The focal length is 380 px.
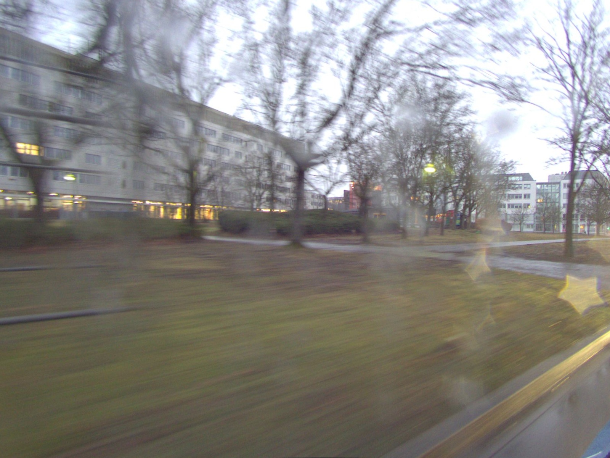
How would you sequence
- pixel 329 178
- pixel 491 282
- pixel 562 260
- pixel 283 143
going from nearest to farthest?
pixel 491 282
pixel 283 143
pixel 562 260
pixel 329 178

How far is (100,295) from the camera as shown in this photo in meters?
6.25

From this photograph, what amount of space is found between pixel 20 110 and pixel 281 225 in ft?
73.9

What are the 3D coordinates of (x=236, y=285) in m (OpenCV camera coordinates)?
(-1.30, 1.03, 7.26)

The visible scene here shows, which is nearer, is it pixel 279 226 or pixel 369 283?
pixel 369 283

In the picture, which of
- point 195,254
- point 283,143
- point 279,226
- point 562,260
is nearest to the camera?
point 195,254

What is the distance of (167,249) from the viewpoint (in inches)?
563

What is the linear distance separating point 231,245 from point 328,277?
375 inches

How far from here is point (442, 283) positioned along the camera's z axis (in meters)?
7.83

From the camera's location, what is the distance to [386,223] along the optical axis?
41.6 m

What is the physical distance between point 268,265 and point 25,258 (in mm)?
6654

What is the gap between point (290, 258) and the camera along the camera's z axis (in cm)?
1208

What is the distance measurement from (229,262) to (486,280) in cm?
660

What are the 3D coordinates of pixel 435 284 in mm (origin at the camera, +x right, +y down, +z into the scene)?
(2733, 1117, 7784)

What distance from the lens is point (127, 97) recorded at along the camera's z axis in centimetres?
289

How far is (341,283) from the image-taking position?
7733mm

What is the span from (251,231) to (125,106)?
21774mm

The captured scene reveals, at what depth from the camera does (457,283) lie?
26.3 feet

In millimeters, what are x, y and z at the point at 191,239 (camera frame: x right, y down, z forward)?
(-5422, 477, 18552)

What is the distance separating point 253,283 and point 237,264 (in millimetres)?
3001

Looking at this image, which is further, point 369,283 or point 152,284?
point 369,283

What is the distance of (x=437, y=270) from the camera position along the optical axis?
32.7 feet
